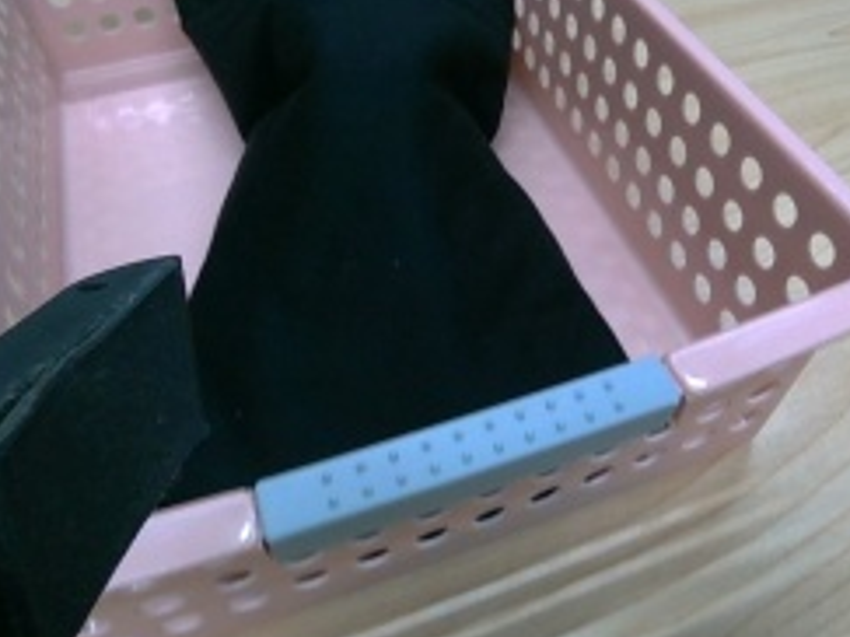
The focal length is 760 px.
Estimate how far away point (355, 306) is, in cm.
20.1
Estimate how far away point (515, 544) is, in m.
0.211
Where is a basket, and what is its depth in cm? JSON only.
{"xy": [771, 274], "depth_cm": 20.7}
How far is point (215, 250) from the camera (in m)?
0.227
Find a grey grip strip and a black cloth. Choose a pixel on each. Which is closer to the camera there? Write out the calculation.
Grey grip strip: at (470, 449), depth ~ 13.6 cm
Black cloth: at (379, 215), depth ~ 20.6 cm
Comparison: 13.6 < 20.6
Answer: grey grip strip
